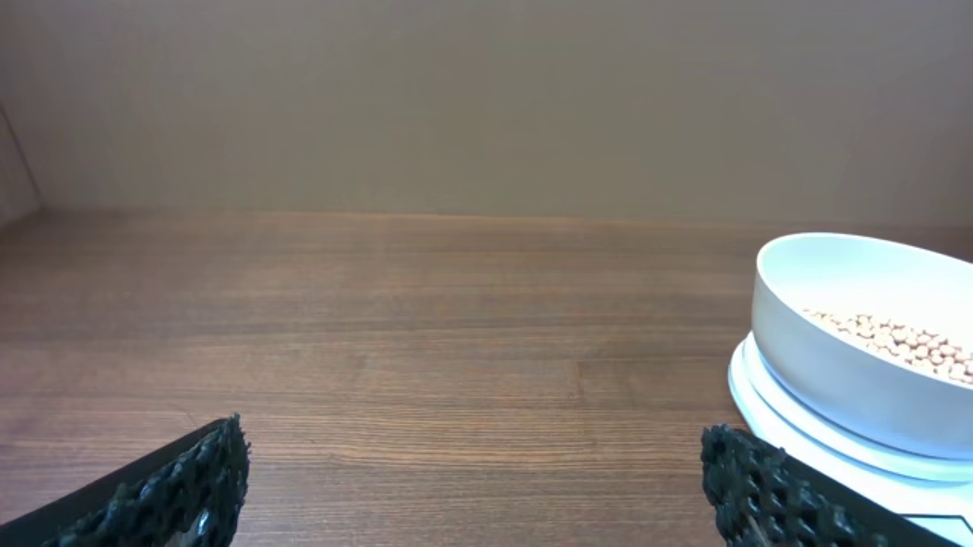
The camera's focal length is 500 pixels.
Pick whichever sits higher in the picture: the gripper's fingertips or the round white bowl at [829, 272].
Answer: the round white bowl at [829, 272]
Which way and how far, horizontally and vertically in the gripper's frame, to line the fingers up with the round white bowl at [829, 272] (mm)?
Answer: right: 248 millimeters; down: 83 millimeters
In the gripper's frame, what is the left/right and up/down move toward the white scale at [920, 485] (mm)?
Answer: right: 232 millimeters; down: 144 millimeters
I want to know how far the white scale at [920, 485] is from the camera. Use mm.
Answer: approx. 261 millimeters
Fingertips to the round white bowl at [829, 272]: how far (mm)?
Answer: approx. 361 millimeters
